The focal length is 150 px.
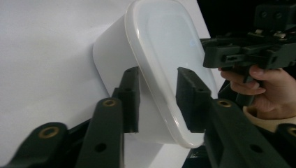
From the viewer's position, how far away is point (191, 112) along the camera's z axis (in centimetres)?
7.4

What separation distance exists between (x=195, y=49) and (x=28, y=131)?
0.160m

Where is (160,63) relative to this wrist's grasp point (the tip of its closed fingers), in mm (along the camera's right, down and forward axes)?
(4, -9, -4)

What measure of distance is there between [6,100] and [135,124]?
79 mm

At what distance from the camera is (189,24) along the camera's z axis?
0.161 m

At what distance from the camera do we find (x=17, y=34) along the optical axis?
10.1 cm

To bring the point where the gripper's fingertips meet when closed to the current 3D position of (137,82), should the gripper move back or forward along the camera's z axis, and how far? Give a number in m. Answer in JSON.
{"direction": "back", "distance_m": 0.021}

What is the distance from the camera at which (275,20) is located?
19.8cm

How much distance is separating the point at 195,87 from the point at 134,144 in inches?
4.17

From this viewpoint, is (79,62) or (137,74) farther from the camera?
(79,62)

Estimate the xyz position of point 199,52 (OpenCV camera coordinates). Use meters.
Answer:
(0.059, -0.036, 0.173)

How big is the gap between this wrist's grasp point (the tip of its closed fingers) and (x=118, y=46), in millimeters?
37

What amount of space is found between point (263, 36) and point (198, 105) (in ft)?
0.670

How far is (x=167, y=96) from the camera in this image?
101 mm

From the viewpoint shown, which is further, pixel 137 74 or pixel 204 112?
pixel 137 74

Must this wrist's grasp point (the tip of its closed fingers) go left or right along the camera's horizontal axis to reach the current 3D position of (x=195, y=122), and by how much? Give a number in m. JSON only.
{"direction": "right", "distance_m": 0.019}

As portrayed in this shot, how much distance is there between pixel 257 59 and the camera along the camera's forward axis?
0.164 metres

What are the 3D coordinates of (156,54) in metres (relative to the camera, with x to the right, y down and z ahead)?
(0.005, -0.020, 0.102)

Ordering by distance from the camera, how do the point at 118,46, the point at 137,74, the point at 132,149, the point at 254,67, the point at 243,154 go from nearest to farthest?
the point at 243,154
the point at 137,74
the point at 118,46
the point at 132,149
the point at 254,67

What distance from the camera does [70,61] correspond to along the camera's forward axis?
12.4 centimetres

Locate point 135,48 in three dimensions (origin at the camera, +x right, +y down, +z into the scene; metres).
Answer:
(-0.009, -0.025, 0.104)

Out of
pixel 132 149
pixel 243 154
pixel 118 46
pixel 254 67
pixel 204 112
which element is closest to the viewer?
pixel 243 154

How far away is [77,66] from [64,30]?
0.105 feet

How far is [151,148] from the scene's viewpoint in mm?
169

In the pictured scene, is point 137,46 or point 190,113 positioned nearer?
point 190,113

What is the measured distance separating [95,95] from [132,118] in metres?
0.071

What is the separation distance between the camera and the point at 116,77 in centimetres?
12.0
